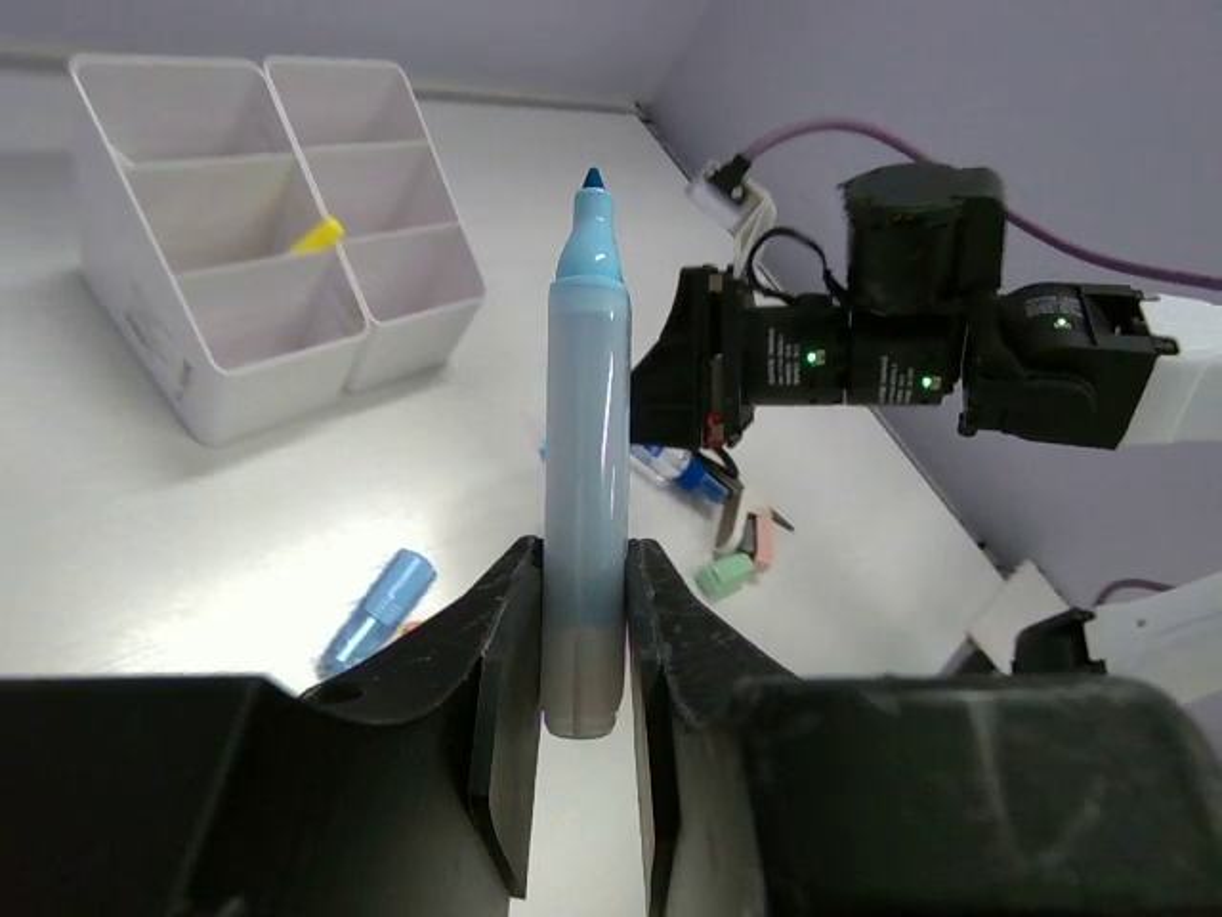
As far as I can tell, the pale blue marker located at x=587, y=440 is 12.8 centimetres from the camera.
The width of the white organizer located at x=210, y=392 is 21.8 centimetres.
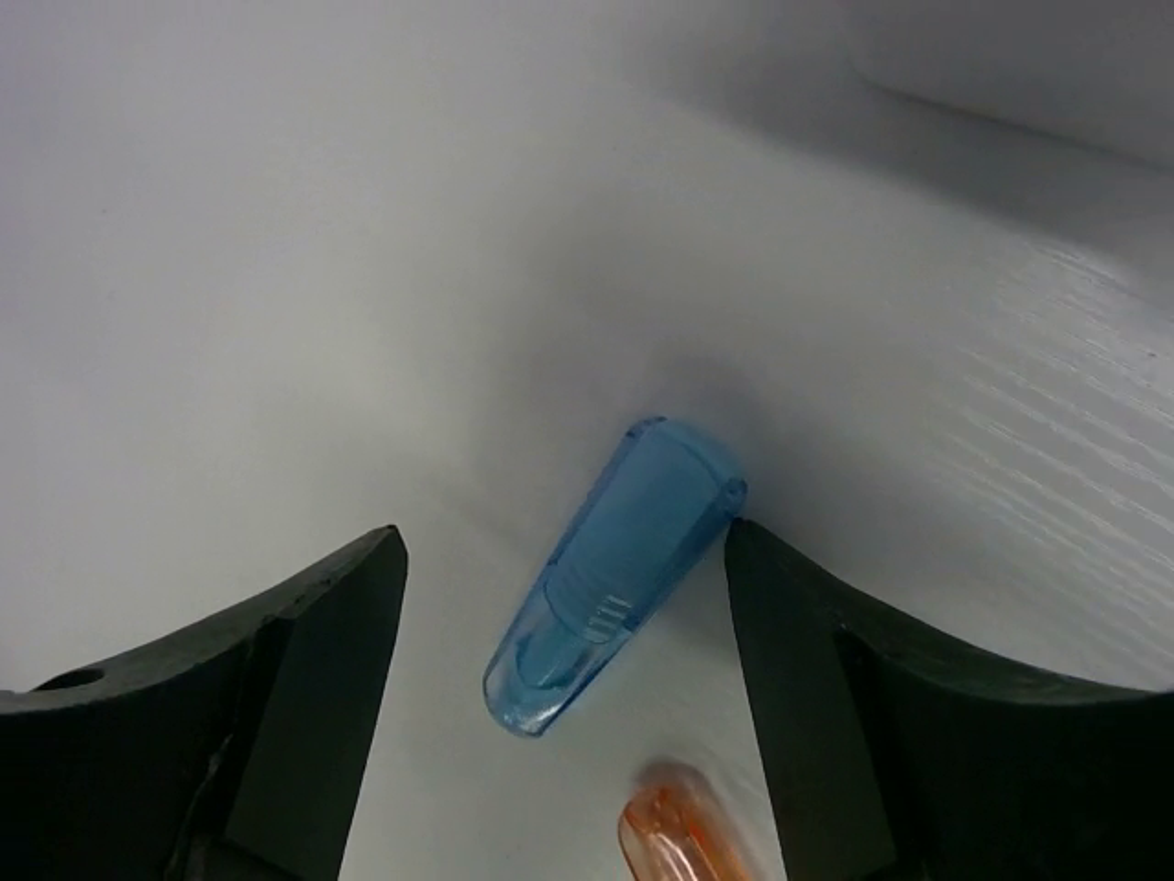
As far as I can tell, the short translucent blue marker located at x=615, y=569 is 14.7 centimetres from the camera.
The width of the short translucent blue marker located at x=615, y=569 is 2.4 centimetres.
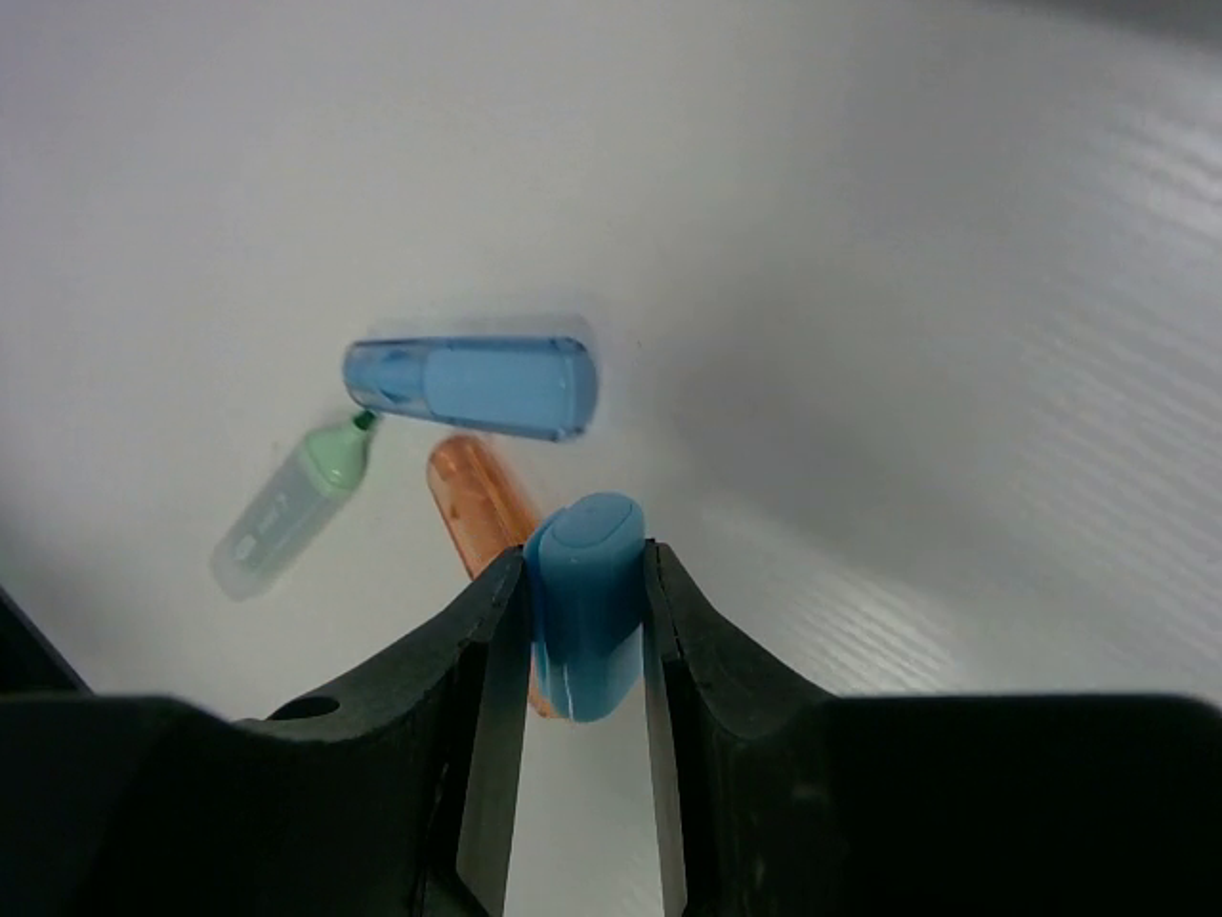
As far as I can tell, the pale-green marker located at x=285, y=509 is 25.4 centimetres from the camera.
The width of the blue marker located at x=472, y=384 is 2.5 centimetres.
